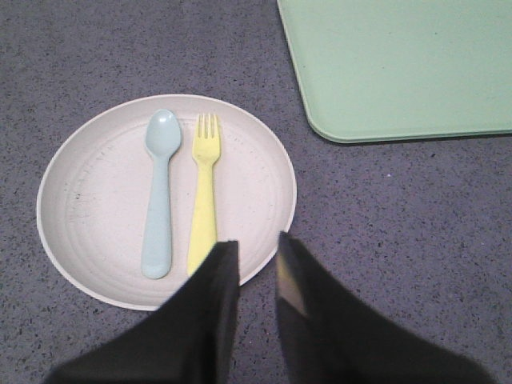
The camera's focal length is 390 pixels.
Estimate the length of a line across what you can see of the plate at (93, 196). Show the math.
True size ≈ 19.6 cm
Opposite edges: (40, 235), (291, 161)
Apparent size = √((291 - 40)² + (235 - 161)²) = 262 px
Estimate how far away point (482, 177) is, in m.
0.362
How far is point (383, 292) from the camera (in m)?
0.295
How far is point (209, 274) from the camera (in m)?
0.094
